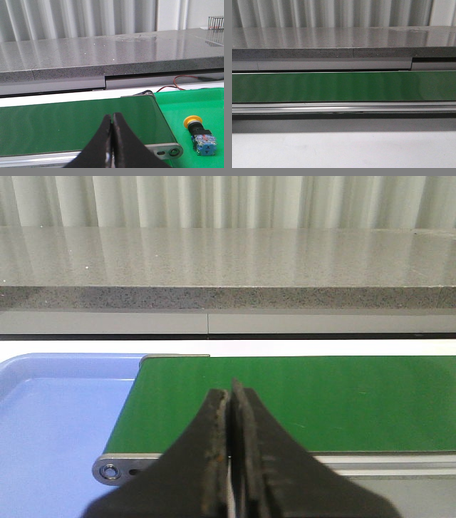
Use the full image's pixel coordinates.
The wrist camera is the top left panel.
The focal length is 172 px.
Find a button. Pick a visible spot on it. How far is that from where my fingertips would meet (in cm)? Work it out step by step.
Where the fingertips would meet: pixel (115, 127), depth ≈ 11.7 cm
Button: pixel (197, 134), depth ≈ 32.4 cm
Forward = object depth − fingertip depth = 32.4 − 11.7 = 20.7 cm
Right of the fingertips ≈ 15.9 cm
Down from the fingertips ≈ 7.0 cm
Distance = √(forward² + right² + down²) = √(20.7² + 15.9² + 7.0²) = 27.0 cm
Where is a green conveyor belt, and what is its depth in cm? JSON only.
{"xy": [70, 122], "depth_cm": 32.6}
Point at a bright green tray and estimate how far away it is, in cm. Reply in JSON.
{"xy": [195, 101], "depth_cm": 48.0}
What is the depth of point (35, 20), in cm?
101.4
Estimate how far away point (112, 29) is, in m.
1.050
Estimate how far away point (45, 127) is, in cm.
31.7
